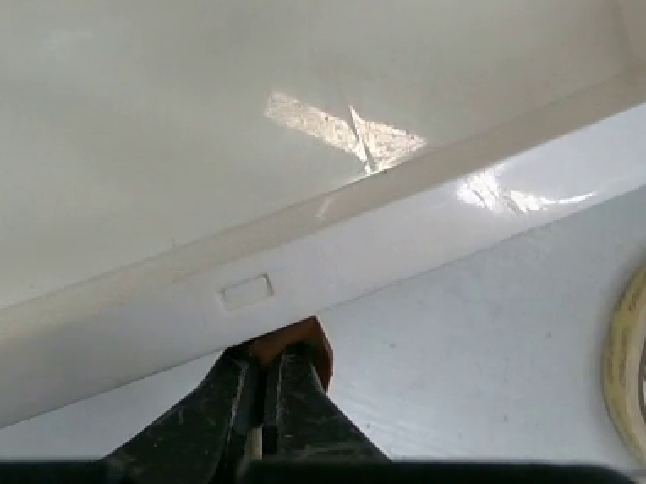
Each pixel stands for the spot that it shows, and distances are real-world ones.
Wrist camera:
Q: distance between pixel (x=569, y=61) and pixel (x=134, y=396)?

20.9 cm.

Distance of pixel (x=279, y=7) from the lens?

23.4 cm.

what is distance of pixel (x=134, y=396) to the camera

26.0 cm.

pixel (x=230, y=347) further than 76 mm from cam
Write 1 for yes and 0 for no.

1

